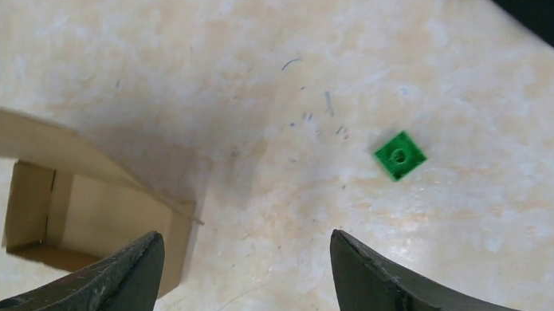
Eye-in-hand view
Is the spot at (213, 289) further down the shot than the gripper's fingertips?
yes

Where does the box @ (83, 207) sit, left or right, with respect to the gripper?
left

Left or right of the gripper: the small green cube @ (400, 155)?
right

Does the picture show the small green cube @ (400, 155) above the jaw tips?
yes

